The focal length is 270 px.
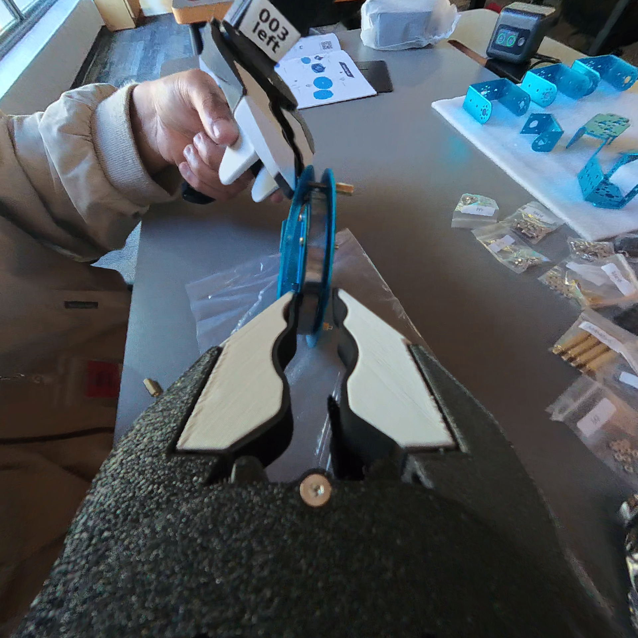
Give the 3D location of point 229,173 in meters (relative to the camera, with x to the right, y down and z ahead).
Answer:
(-0.064, -0.104, 0.192)

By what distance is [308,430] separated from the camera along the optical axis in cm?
19.1

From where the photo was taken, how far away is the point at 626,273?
0.23 m

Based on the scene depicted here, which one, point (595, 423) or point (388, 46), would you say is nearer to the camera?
point (595, 423)

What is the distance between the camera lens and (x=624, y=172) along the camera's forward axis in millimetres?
282

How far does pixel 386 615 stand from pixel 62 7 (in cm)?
484.2

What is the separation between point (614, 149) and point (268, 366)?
1.636ft

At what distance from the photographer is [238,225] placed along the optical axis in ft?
1.00

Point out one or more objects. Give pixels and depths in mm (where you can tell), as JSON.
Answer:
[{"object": "brass standoff", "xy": [152, 386], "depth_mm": 210}, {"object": "grey table", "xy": [397, 165], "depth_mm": 343}, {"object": "clear plastic bag", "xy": [235, 293]}, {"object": "printed sheet", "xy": [324, 76], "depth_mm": 482}]

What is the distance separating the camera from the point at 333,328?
230mm

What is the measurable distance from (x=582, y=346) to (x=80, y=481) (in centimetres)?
47.1

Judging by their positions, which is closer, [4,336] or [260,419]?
[260,419]

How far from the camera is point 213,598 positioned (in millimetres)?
39

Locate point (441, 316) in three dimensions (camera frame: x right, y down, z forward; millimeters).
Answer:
(106, -2, 231)

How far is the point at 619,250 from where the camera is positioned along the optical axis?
0.826ft

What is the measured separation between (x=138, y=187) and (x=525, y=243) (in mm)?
392

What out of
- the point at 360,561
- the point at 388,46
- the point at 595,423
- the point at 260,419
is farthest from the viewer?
the point at 388,46

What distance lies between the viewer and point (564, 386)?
19.6 centimetres
